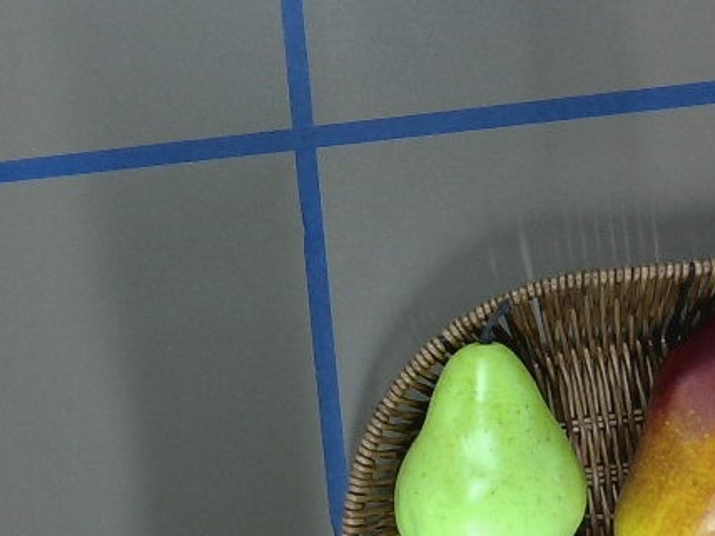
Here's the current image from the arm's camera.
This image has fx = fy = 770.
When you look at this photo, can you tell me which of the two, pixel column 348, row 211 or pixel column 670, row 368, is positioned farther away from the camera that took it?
pixel column 348, row 211
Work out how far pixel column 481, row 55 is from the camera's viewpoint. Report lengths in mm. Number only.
352
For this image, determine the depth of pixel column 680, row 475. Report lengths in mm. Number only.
289
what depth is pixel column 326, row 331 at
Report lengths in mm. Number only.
363
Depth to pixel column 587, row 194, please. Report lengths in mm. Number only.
348
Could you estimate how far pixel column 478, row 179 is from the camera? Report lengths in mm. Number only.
354
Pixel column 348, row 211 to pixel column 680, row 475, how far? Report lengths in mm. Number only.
180
